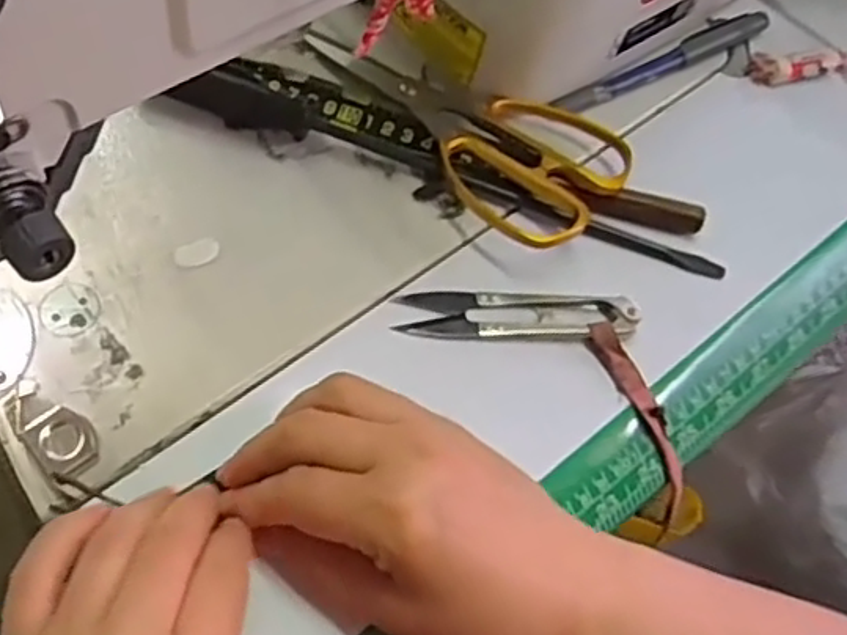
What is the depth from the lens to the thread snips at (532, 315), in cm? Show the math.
Opposite edges: (394, 325), (637, 325)
Real size across the view ≈ 10.3 cm
Apparent size = 637 - 394 = 243 px
Focal length ≈ 900 px
Depth = focal length · real size / apparent size = 900 · 10.3 / 243 = 38.1 cm
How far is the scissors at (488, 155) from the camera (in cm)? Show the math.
Opposite edges: (308, 48), (629, 149)
Real size across the view ≈ 16.0 cm
Apparent size = √((629 - 308)² + (149 - 48)²) = 337 px
Depth = focal length · real size / apparent size = 900 · 16.0 / 337 = 42.7 cm
